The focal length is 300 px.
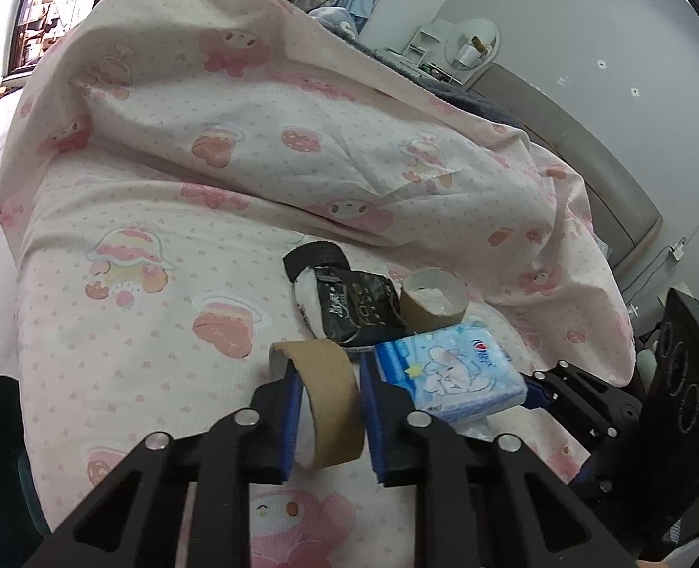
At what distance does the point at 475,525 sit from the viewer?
0.043 meters

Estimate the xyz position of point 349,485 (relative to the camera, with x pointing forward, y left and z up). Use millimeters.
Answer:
(114, -1, -90)

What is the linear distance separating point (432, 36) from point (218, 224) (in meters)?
2.652

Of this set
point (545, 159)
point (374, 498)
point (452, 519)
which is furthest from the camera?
point (545, 159)

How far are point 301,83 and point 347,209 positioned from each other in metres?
0.121

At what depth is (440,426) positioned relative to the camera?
7.6cm

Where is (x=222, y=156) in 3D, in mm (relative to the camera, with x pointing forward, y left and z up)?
(184, 87, 88)

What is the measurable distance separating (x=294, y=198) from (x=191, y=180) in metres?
0.078

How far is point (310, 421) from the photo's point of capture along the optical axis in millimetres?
100

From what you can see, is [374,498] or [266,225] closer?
[374,498]

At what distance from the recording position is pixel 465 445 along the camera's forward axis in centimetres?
6.8

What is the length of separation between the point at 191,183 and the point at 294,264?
0.098 m

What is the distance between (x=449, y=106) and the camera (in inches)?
9.50

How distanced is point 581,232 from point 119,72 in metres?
0.492

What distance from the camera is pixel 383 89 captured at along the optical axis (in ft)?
0.765

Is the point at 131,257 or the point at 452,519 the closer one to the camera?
the point at 452,519

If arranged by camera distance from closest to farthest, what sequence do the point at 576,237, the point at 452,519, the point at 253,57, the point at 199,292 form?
1. the point at 452,519
2. the point at 199,292
3. the point at 253,57
4. the point at 576,237

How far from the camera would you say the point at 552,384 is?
141 mm

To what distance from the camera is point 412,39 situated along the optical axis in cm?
189.8

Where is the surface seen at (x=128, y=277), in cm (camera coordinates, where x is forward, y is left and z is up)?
(12.5, 11.2, 0.3)

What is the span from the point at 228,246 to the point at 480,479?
0.565 feet

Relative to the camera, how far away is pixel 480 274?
33.1cm

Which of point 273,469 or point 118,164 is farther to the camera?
point 118,164
